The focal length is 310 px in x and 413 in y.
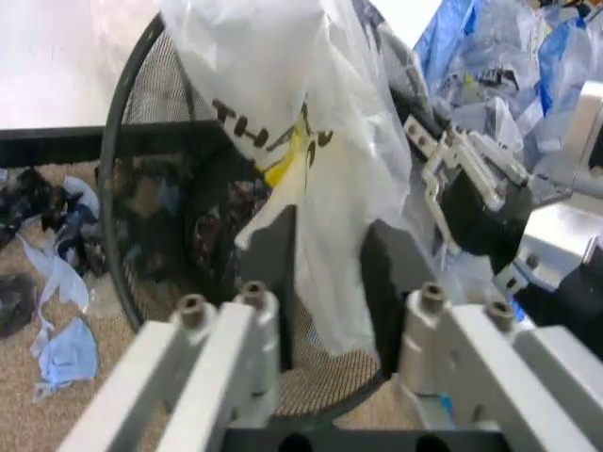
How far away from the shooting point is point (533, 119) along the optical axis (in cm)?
75.2

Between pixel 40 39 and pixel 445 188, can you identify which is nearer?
pixel 445 188

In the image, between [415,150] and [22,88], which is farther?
[22,88]

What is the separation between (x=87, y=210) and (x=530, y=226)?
495 millimetres

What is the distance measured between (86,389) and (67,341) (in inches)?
1.98

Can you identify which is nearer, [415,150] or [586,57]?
[415,150]

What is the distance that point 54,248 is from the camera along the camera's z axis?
1.262ft

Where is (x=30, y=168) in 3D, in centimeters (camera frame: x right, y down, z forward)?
(-37.6, -6.3, 41.9)

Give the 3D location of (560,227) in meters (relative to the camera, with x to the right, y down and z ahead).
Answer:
(0.146, 0.000, 0.171)

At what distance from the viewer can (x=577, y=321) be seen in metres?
0.171

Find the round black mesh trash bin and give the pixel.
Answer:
[141,234]

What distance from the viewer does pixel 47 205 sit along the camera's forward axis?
405 mm

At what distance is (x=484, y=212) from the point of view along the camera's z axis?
180 mm

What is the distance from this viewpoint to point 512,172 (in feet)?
0.683

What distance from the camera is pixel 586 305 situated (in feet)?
0.548

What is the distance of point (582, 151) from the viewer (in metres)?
0.158

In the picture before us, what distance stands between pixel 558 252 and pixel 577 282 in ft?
0.052
